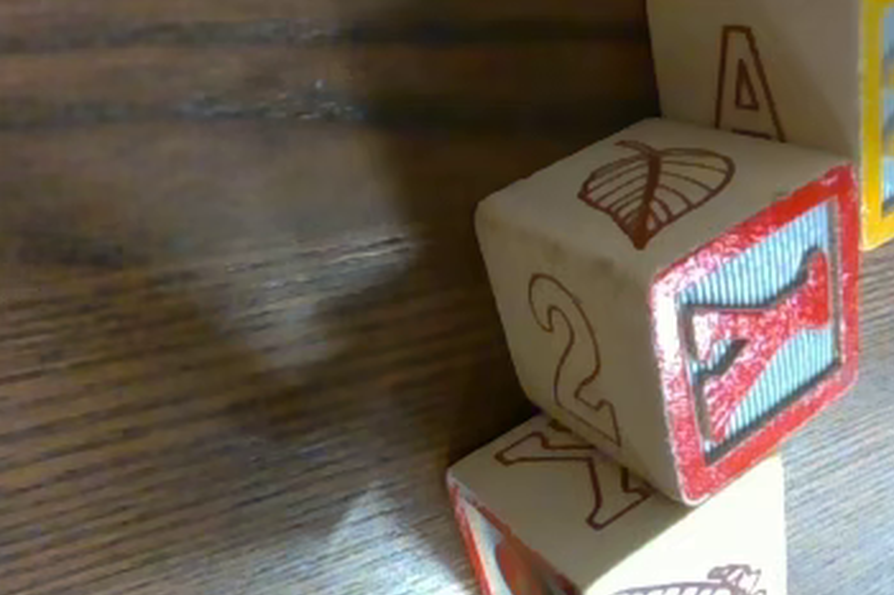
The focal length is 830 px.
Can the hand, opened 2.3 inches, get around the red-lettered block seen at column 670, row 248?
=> yes
